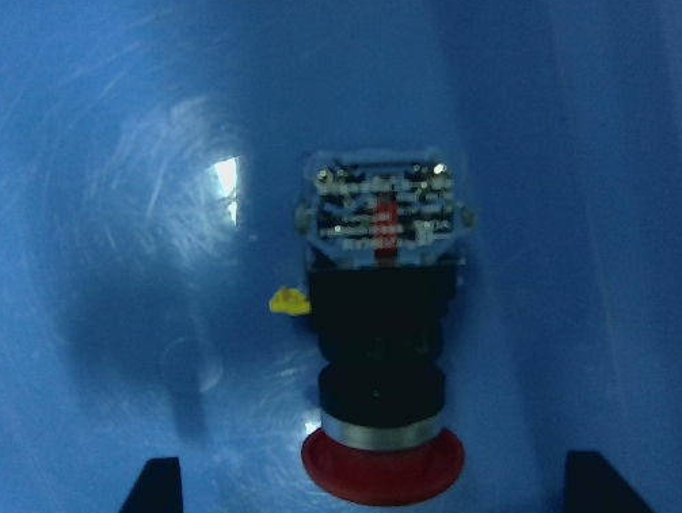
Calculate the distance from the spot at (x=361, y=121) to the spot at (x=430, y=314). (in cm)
Somewhere around 4.9 centimetres.
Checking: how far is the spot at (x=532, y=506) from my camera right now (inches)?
7.2 inches from the camera.
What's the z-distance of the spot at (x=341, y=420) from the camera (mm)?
Depth: 141 millimetres.
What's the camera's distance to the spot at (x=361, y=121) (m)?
Depth: 0.151 metres.
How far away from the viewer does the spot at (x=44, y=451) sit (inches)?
Its depth is about 6.6 inches.
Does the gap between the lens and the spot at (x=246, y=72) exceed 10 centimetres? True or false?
True
